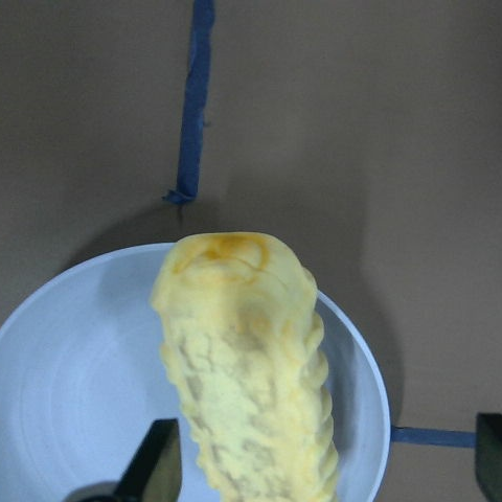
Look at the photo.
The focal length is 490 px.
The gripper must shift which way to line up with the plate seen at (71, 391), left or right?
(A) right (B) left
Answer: (B)
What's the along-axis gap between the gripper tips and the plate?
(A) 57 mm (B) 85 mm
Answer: (B)
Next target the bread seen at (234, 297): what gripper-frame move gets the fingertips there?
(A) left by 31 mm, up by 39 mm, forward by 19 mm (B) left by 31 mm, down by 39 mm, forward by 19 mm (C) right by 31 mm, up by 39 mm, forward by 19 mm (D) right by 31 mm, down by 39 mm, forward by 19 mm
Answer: (A)
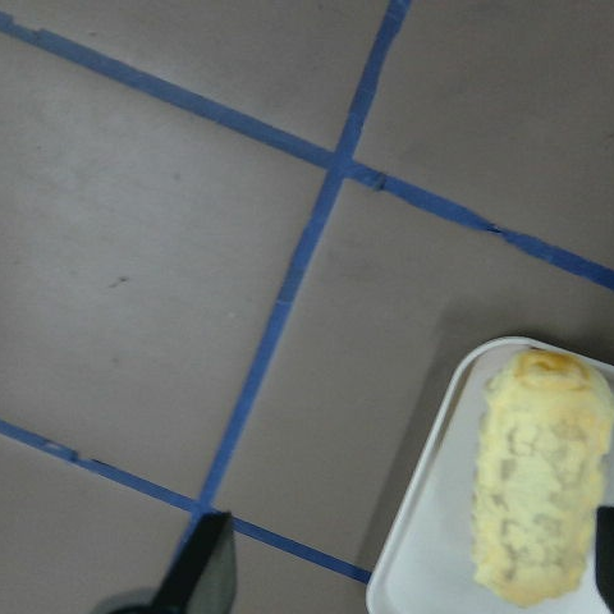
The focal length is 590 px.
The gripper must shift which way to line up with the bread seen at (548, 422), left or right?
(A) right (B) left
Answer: (A)
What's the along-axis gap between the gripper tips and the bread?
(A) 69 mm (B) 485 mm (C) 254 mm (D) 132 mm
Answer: (D)
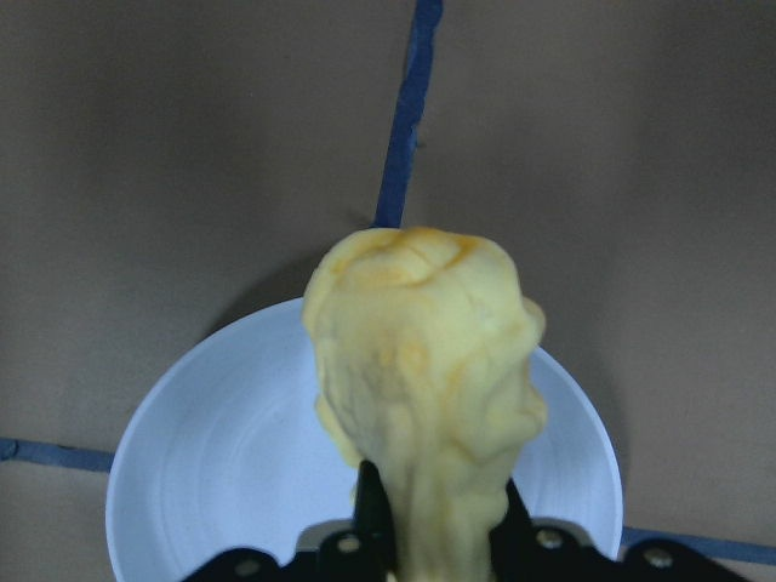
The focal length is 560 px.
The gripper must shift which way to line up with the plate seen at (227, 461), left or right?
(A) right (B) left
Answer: (B)
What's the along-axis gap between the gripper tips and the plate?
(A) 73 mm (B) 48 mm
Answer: (A)
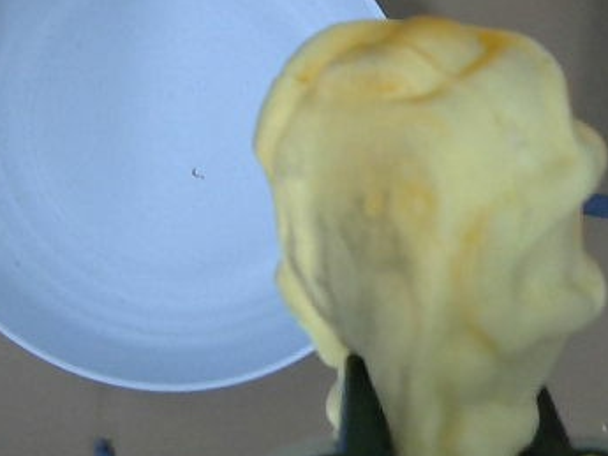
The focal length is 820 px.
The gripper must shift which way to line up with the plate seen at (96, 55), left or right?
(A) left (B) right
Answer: (A)
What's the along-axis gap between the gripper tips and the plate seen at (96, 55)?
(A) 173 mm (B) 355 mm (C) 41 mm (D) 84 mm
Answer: (A)
